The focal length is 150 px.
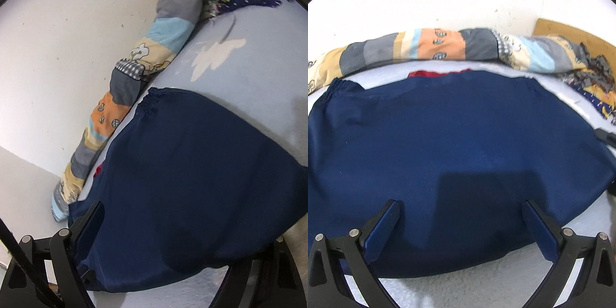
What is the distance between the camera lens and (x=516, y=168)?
0.451 feet

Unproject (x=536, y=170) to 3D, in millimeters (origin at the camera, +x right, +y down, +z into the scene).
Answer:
(78, 17, 138)

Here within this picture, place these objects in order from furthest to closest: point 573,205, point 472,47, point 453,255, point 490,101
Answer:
point 472,47 > point 490,101 > point 573,205 > point 453,255

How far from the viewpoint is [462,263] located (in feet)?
0.297

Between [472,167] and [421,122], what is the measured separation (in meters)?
0.079

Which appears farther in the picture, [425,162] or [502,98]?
[502,98]

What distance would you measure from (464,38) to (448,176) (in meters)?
0.536

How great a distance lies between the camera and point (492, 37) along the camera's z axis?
398mm

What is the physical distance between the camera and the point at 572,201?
119 millimetres

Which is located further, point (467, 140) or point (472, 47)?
point (472, 47)

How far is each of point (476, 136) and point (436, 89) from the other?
12.3 cm

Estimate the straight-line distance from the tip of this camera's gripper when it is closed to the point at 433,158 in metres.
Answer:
0.044

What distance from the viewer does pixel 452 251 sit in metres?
0.093

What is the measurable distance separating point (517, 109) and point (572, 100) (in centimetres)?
37.0

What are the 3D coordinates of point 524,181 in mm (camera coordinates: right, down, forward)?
(60, 27, 130)

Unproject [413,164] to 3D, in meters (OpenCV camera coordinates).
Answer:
(-0.045, 0.009, 0.129)

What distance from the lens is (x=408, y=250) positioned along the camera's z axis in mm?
89

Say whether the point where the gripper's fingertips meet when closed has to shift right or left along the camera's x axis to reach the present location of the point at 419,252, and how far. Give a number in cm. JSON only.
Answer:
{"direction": "left", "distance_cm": 3.2}

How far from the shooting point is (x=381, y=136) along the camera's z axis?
0.484 ft

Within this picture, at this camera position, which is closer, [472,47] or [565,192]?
[565,192]

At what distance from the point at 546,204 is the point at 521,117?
120 mm

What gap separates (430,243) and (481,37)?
58.9 centimetres

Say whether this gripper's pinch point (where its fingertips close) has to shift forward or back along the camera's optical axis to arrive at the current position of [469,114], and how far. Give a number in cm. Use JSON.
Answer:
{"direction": "forward", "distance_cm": 4.6}

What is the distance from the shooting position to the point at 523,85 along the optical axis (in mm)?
279

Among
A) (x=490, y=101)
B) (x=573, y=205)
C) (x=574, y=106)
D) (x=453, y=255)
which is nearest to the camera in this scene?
(x=453, y=255)

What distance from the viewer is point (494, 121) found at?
0.560ft

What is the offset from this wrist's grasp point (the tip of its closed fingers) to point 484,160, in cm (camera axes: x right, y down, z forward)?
(2.2, -3.3, 1.0)
